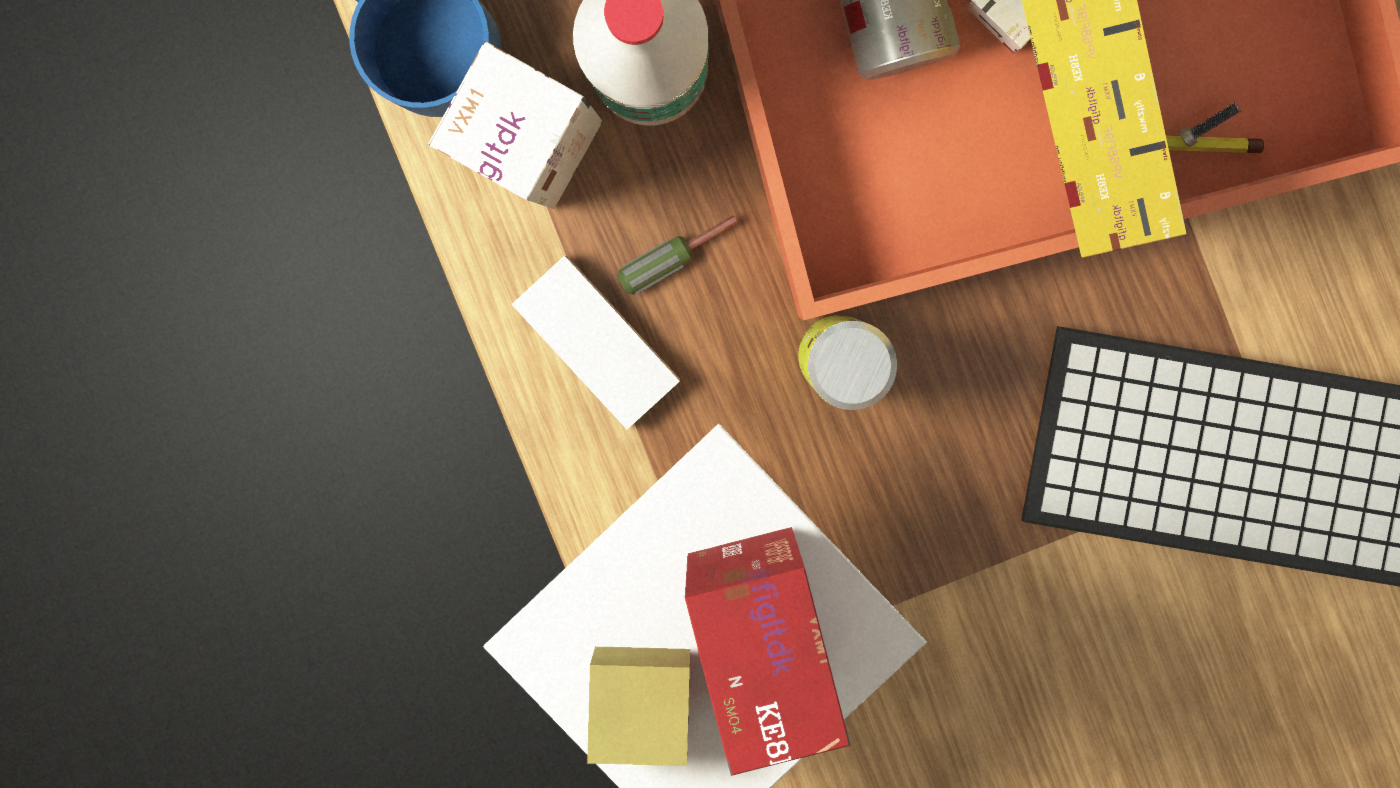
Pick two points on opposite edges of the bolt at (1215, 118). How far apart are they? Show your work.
Physical size ≈ 4.0 cm
Edge pixels: (1183, 140), (1236, 104)
Apparent size = sqrt((1236 - 1183)^2 + (140 - 104)^2) = 64 px
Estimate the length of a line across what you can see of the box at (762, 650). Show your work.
Physical size ≈ 6.1 cm
Edge pixels: (702, 666), (821, 636)
Apparent size = sqrt((821 - 702)^2 + (666 - 636)^2) = 123 px
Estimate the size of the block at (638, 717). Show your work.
Physical size ≈ 6.6 cm
Edge pixels: (637, 764), (640, 647)
Apparent size = sqrt((640 - 637)^2 + (764 - 647)^2) = 117 px
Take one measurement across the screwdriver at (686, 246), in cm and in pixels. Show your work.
Physical size ≈ 8.4 cm
Edge pixels: (622, 284), (735, 219)
Apparent size = sqrt((735 - 622)^2 + (284 - 219)^2) = 130 px
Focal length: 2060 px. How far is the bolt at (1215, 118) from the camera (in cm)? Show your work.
Distance = focal length * physical size / apparent size = 2060 * 4.0 / 64 = 128.8 cm
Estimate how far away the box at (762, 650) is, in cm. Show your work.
Distance = focal length * physical size / apparent size = 2060 * 6.1 / 123 = 102.2 cm
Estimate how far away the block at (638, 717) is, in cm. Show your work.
Distance = focal length * physical size / apparent size = 2060 * 6.6 / 117 = 116.2 cm
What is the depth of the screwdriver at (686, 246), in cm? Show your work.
Distance = focal length * physical size / apparent size = 2060 * 8.4 / 130 = 133.1 cm
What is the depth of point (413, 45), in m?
1.339
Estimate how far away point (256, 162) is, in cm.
228.9
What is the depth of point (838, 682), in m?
1.187
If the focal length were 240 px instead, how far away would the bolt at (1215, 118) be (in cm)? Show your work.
Distance = focal length * physical size / apparent size = 240 * 4.0 / 64 = 15.0 cm
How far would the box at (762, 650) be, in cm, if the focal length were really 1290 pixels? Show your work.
Distance = focal length * physical size / apparent size = 1290 * 6.1 / 123 = 64.0 cm
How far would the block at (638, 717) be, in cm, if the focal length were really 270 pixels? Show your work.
Distance = focal length * physical size / apparent size = 270 * 6.6 / 117 = 15.2 cm
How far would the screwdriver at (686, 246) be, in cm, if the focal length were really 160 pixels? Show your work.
Distance = focal length * physical size / apparent size = 160 * 8.4 / 130 = 10.3 cm
